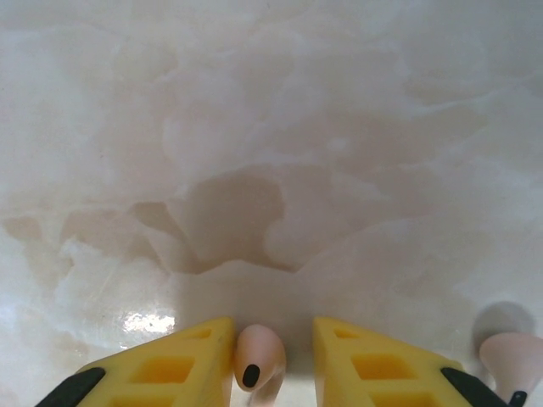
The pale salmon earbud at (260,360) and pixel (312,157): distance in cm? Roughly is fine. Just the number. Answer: 5
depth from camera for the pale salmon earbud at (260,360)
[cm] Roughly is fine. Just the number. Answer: 8
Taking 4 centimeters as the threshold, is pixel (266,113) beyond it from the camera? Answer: Yes.
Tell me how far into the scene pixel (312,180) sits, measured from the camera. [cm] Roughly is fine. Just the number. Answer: 9
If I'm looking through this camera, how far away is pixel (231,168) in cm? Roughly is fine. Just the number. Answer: 9
